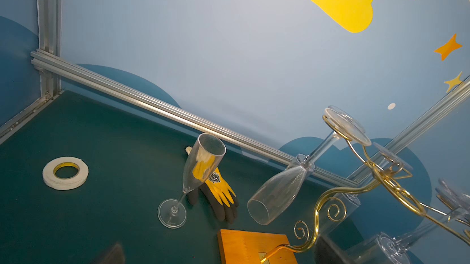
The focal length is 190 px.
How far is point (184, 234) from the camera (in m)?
0.414
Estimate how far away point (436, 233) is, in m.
0.615
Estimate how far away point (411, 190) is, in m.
0.702
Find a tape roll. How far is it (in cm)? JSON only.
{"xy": [55, 182], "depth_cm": 35.8}
